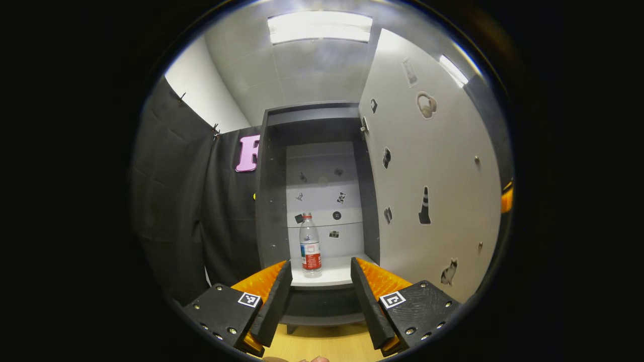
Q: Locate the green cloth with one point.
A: No green cloth in view, so I can't say.
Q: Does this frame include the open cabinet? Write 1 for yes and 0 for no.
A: 1
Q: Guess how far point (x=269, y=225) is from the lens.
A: It's about 0.483 m away.
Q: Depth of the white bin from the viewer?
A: I don't see a white bin.
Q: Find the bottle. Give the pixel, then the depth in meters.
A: (x=310, y=244), 0.456 m
